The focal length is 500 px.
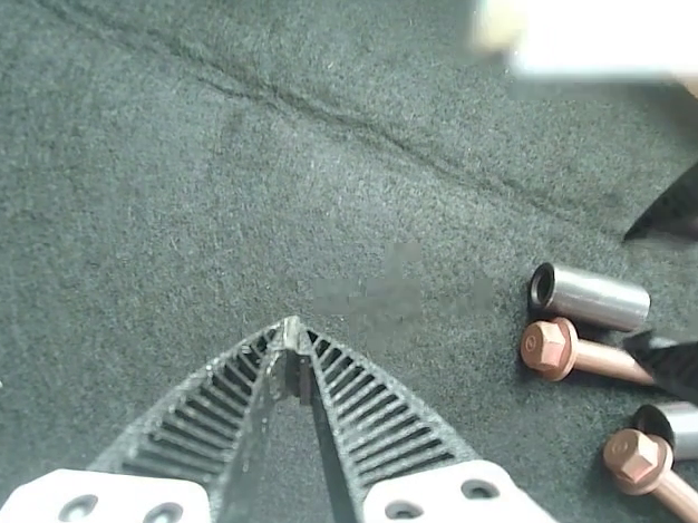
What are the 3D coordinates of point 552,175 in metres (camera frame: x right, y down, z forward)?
(0.082, -0.035, 0.205)

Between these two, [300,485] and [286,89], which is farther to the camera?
[286,89]

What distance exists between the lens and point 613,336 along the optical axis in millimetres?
180

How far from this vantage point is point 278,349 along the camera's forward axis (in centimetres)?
11.7

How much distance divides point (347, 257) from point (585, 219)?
9.5cm

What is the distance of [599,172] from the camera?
0.21 m

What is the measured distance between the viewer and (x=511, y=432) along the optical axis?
163 millimetres

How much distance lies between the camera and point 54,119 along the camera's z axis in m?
0.20

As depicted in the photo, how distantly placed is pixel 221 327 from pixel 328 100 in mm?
105

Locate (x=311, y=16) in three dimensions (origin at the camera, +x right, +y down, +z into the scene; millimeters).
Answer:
(-17, -113, 232)

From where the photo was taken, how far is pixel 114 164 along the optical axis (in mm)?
196

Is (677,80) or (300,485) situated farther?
(677,80)

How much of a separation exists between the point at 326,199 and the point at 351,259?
2.7cm

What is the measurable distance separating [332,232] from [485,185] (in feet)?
0.21

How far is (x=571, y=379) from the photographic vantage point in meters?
0.17

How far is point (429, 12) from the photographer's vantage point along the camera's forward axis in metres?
0.24

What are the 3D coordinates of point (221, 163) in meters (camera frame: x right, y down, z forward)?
(-0.050, -0.039, 0.198)

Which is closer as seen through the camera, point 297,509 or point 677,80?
point 297,509

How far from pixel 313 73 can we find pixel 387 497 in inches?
7.29

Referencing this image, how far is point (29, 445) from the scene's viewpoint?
15.6 centimetres

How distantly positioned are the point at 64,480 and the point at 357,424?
4.9cm
